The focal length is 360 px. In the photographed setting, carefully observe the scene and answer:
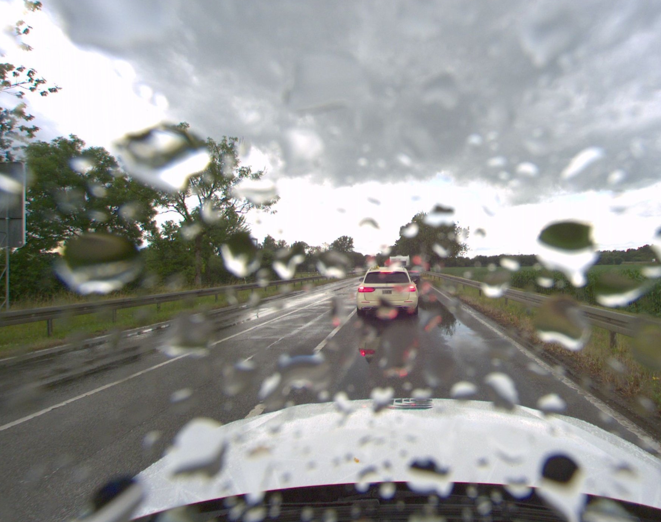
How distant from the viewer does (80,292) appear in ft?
106

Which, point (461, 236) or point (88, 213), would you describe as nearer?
point (88, 213)

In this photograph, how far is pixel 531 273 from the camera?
28.0m

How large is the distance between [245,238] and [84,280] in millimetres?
34188

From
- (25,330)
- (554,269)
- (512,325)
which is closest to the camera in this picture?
(512,325)

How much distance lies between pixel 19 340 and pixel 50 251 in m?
24.1

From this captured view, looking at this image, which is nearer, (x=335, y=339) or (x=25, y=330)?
(x=335, y=339)

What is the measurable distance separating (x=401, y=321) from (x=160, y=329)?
878cm

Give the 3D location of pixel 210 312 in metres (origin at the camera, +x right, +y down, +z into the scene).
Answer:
(-4.23, 1.89, 14.51)

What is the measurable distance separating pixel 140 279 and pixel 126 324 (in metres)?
28.4

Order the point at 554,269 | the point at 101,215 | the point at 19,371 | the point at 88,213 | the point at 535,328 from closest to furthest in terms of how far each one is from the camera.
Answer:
the point at 535,328 → the point at 19,371 → the point at 554,269 → the point at 101,215 → the point at 88,213

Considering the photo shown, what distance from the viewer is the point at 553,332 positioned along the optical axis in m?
6.34

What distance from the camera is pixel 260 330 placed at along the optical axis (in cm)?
920

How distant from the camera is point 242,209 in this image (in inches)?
1083

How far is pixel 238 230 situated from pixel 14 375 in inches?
2268

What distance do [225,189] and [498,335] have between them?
2153cm

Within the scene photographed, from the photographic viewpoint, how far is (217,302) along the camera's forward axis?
1739 centimetres

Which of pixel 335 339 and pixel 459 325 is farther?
pixel 459 325

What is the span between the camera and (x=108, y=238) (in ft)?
119

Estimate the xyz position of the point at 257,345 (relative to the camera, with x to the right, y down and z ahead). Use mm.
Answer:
(-1374, 1683, 7726)

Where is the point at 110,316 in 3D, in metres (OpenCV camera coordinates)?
(-6.98, 1.82, 13.49)

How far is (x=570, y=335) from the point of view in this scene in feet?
19.4

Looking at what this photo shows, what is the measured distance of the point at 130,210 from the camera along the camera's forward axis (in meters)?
30.9
